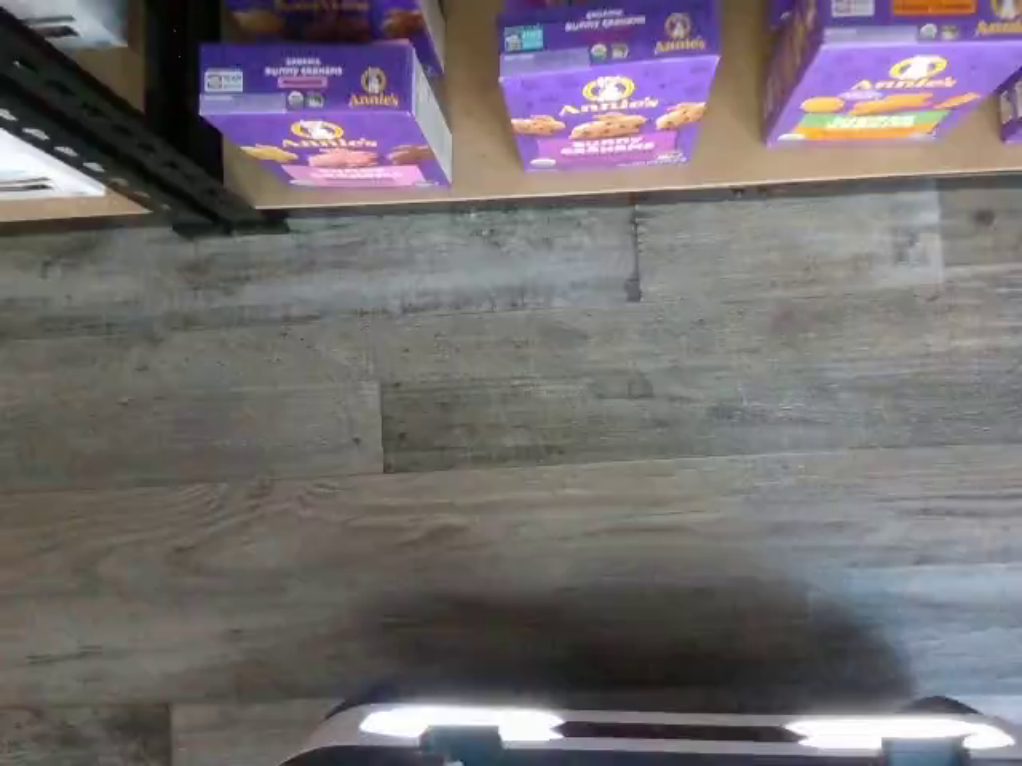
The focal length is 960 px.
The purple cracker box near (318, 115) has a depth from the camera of 62.1 centimeters.
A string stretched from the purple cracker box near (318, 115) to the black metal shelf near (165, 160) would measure 13.9 centimeters.
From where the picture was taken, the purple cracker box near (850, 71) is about 64.0 centimeters away.
